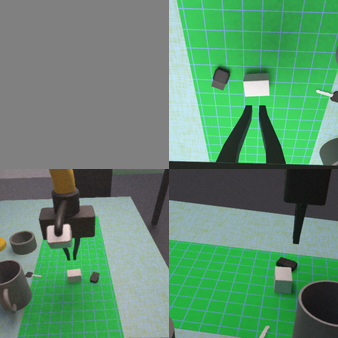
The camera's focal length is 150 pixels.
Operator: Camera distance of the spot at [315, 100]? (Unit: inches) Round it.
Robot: 11 inches
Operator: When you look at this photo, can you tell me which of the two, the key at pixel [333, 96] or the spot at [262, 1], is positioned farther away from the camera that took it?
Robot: the key at pixel [333, 96]
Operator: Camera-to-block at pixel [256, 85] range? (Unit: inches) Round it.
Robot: 10 inches
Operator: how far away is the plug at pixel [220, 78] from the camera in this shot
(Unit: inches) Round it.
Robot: 10 inches
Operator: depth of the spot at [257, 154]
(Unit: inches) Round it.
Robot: 14 inches
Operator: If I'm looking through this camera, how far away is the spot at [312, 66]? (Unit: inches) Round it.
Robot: 10 inches
